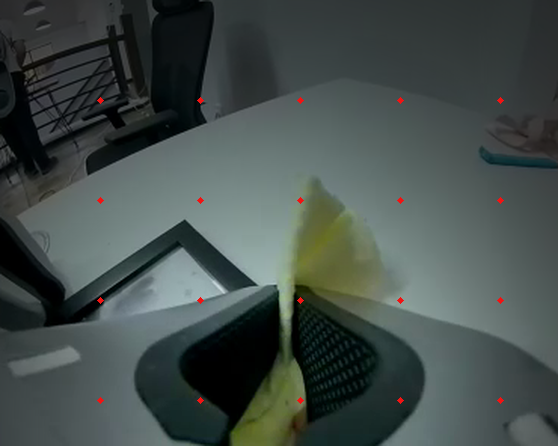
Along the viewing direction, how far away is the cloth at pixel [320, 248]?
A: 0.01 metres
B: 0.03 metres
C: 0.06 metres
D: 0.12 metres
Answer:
D
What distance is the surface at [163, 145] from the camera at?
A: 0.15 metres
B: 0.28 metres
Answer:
B
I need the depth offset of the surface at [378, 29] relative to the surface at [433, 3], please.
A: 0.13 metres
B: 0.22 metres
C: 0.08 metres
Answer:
A
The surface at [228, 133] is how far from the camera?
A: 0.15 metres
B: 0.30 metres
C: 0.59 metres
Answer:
B
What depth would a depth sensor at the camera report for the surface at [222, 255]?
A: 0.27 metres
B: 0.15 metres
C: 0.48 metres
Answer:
B
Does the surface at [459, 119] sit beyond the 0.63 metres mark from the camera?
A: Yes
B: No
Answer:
B
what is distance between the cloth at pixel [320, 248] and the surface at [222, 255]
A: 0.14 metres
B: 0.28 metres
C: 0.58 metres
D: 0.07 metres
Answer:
D
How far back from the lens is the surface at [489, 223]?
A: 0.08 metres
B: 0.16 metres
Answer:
B
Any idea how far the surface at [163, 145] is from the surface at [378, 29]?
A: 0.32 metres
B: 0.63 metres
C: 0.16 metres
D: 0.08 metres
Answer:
B
